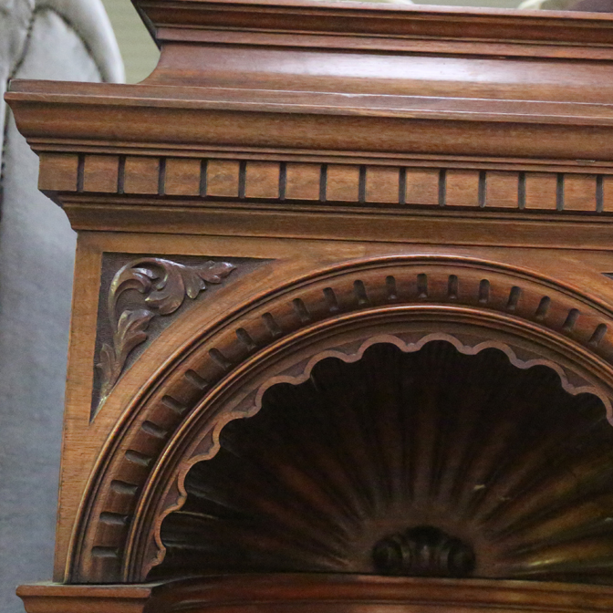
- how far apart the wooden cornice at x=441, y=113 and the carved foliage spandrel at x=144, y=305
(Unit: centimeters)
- 20.3 cm.
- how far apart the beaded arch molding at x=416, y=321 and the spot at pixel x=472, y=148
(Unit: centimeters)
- 10.9 cm.
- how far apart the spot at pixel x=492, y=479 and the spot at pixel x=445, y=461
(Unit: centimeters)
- 3.9 cm.
